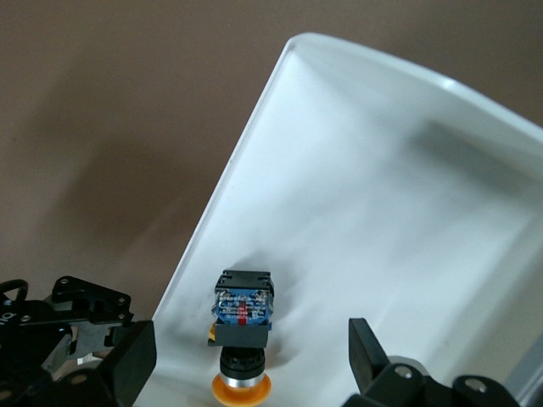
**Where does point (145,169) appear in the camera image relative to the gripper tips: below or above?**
above

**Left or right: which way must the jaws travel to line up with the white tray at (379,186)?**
right

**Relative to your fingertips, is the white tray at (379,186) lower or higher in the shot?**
higher

